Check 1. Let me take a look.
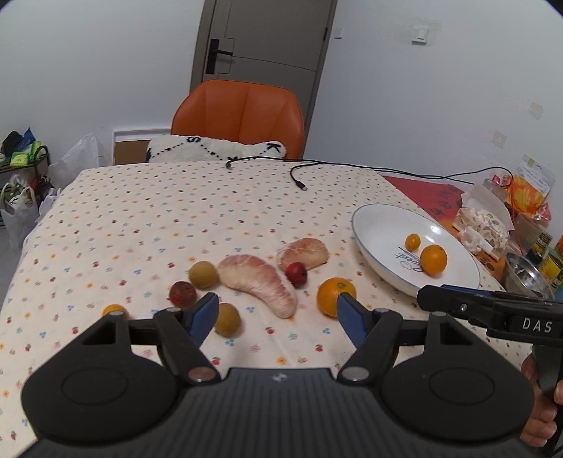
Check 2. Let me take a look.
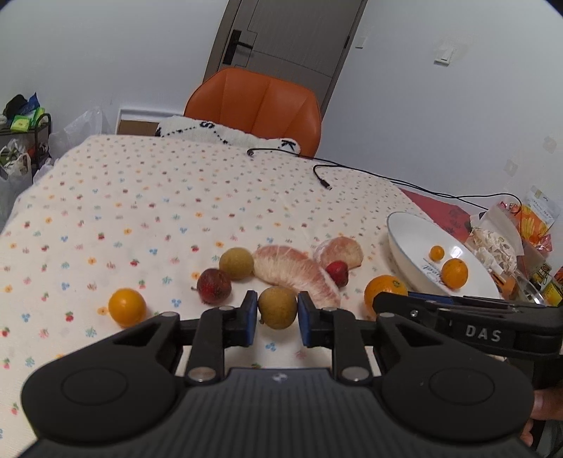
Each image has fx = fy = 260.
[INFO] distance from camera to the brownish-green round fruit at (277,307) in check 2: 142 millimeters
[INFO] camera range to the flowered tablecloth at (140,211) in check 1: 334 millimeters
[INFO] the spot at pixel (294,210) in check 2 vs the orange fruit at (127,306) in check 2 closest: the orange fruit at (127,306) in check 2
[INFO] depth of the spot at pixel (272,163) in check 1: 576 millimeters
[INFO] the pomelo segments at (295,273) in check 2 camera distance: 221 millimeters
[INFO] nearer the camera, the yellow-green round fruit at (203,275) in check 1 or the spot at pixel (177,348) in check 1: the spot at pixel (177,348) in check 1
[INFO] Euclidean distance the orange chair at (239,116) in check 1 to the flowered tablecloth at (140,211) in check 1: 704 millimeters
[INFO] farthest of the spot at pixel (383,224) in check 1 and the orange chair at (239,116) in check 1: the orange chair at (239,116) in check 1
